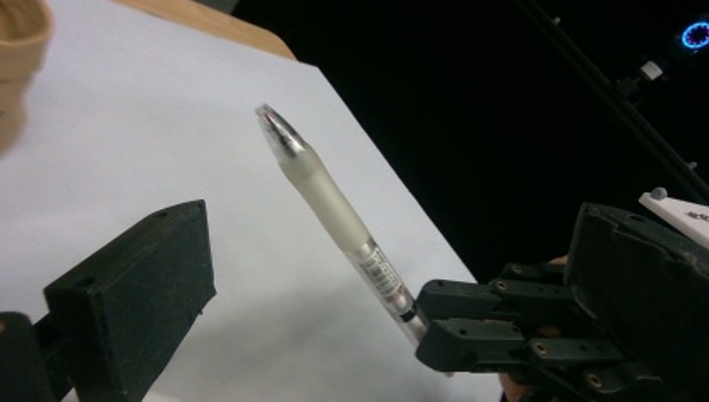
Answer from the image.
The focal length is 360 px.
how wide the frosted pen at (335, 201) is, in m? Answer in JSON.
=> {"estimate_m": 0.012}
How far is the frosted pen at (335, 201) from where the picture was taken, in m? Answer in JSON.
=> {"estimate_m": 0.115}
